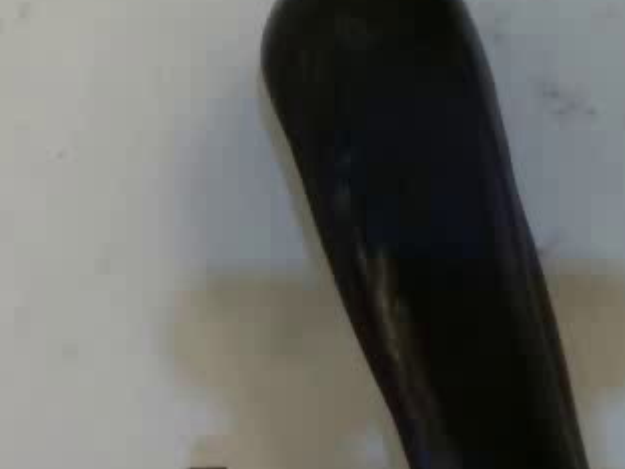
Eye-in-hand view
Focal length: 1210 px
Give the pixel coordinates of the eggplant.
Answer:
(431, 269)
What's the camera depth reading for pixel (147, 111)?
Answer:
That's 271 millimetres.
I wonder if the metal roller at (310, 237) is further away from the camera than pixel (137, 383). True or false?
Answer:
I don't see any metal roller in this image.
